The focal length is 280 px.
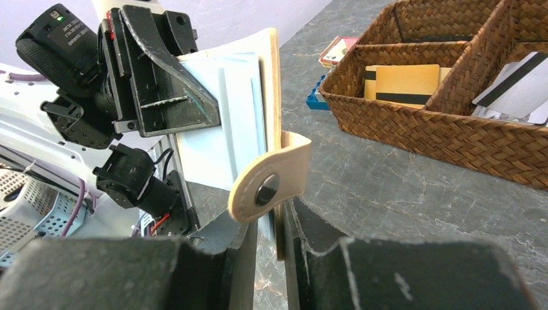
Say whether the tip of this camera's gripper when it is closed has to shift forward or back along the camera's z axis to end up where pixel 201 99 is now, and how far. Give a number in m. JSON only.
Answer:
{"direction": "forward", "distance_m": 0.039}

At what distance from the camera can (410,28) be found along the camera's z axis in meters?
0.417

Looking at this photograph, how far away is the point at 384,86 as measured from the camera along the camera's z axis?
0.384m

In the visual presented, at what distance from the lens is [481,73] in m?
0.302

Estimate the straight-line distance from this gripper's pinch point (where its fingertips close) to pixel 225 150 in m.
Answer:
0.053

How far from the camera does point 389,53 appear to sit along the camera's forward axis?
35.7 cm

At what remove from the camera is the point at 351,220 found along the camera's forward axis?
32.0 centimetres

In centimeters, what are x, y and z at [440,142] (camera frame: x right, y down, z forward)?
(16.7, -1.3, 27.6)

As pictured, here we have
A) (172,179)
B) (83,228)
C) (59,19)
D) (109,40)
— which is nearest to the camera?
(109,40)

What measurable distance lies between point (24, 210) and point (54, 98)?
19.58 inches

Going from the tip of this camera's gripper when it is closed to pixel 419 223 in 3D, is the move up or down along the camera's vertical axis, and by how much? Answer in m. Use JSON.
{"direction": "down", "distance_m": 0.051}

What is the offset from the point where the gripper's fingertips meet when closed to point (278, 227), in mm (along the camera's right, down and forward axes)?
(4, 12, -36)

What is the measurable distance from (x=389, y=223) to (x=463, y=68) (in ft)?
0.566

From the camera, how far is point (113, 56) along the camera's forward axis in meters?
0.220

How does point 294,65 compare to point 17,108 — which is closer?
point 17,108

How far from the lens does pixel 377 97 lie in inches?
15.61

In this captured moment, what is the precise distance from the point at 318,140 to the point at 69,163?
0.383 m

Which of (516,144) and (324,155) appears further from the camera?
(324,155)

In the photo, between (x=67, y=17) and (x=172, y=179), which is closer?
(x=67, y=17)

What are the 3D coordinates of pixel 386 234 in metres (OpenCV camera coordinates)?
(0.119, 0.082, 0.289)

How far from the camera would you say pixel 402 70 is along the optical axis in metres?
0.357

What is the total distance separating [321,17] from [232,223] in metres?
0.728

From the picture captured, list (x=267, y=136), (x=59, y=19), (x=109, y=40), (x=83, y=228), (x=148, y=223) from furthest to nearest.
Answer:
1. (x=83, y=228)
2. (x=148, y=223)
3. (x=59, y=19)
4. (x=109, y=40)
5. (x=267, y=136)

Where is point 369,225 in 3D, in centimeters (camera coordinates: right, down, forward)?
(10.6, 7.6, 30.5)

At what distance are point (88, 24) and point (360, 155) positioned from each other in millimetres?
632

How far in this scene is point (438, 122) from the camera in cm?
25.5

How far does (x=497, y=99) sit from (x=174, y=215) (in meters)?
0.497
